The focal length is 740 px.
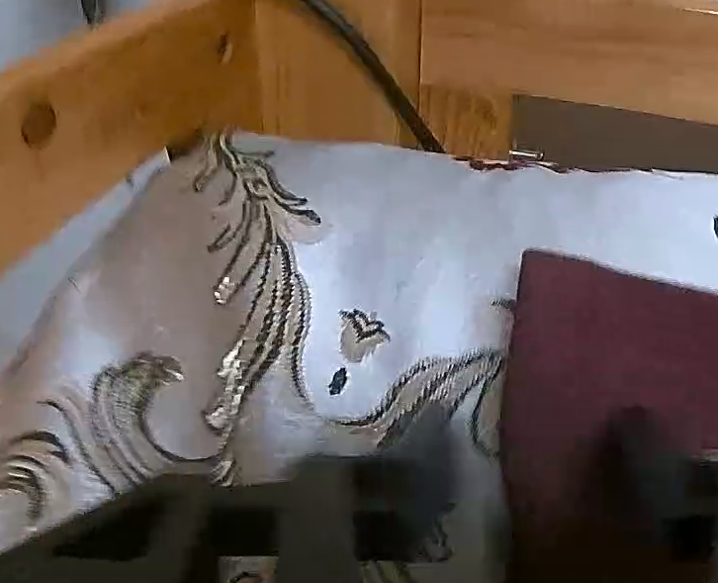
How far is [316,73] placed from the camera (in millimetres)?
342

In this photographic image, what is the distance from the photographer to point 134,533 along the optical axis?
9.1 centimetres

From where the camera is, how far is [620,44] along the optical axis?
295 millimetres

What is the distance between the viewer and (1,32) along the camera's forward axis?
515 millimetres

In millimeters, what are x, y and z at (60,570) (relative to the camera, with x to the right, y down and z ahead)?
(-35, 31, 75)

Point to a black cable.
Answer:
(350, 38)

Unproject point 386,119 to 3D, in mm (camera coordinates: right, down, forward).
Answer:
(11, -78, 333)

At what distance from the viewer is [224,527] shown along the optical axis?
0.094m

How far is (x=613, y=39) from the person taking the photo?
295 mm

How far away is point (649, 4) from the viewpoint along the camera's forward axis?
284 mm

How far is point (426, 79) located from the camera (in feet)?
1.081
